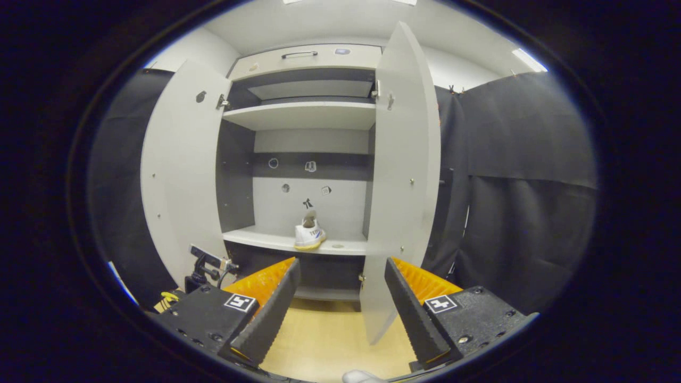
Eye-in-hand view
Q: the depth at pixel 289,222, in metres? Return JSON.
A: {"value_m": 0.709}
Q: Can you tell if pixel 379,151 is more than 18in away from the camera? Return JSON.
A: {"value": false}
